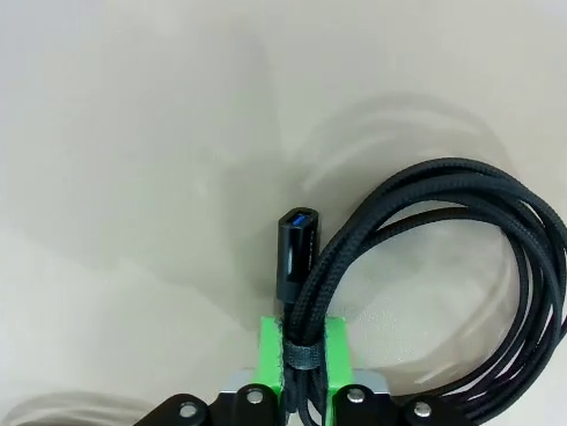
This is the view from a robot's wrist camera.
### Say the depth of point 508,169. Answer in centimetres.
That's 15.4 centimetres.

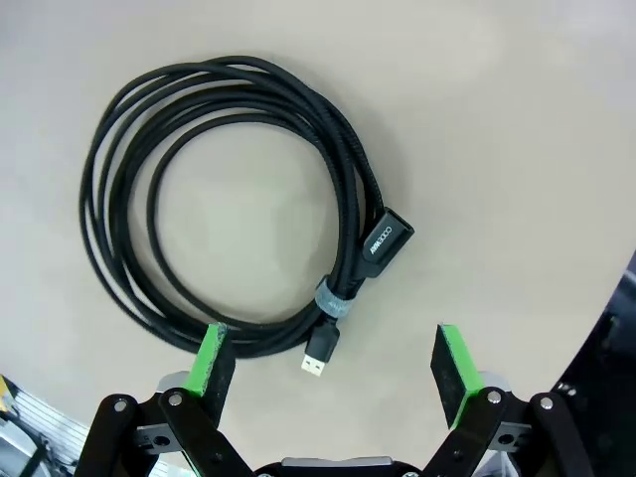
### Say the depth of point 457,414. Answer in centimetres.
That's 10.0 centimetres.

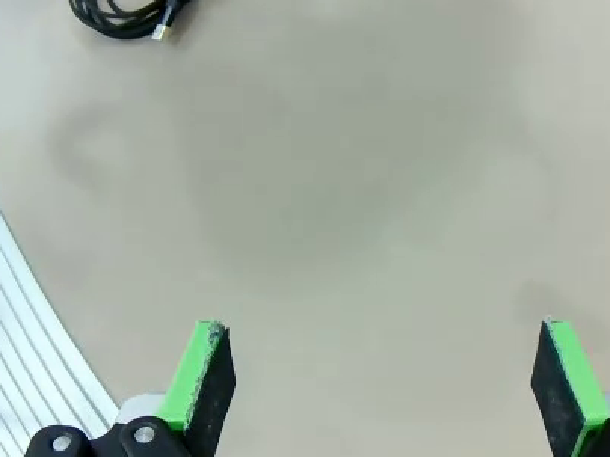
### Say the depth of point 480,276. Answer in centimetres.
That's 30.4 centimetres.

